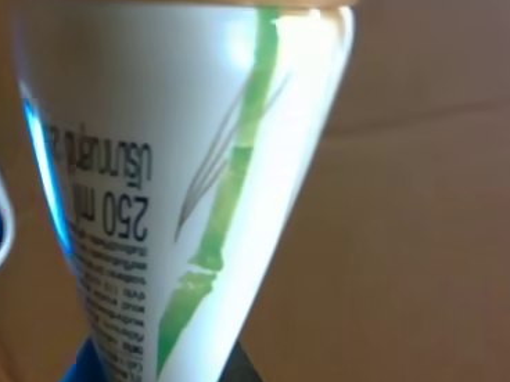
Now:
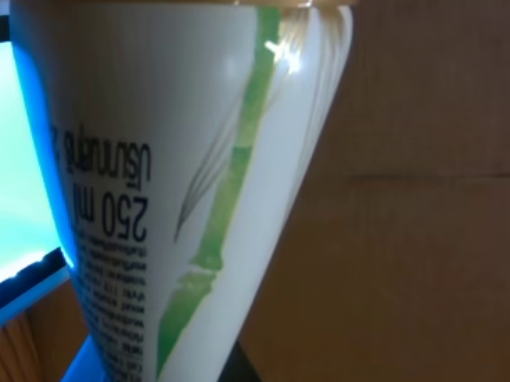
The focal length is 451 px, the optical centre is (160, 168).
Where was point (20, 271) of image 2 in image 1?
out of view
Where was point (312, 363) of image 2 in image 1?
hidden
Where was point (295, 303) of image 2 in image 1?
hidden
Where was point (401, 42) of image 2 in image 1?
hidden
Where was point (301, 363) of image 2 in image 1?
hidden
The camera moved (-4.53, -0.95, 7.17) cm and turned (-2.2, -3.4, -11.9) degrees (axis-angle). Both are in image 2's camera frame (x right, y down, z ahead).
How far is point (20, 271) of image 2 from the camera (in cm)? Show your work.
Match in image 1: out of view, so can't triangulate
Depth by eye ≈ 12.3 cm
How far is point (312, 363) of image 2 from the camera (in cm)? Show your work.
Match in image 1: hidden, so can't triangulate
Depth by eye ≈ 22.6 cm
